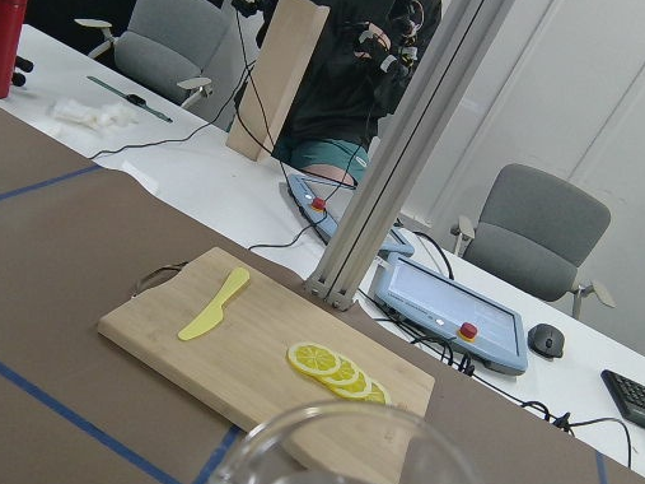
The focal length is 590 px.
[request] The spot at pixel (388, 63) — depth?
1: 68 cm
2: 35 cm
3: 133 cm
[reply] 3
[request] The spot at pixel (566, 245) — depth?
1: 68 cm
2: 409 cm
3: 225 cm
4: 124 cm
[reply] 3
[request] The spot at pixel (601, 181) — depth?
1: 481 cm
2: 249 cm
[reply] 2
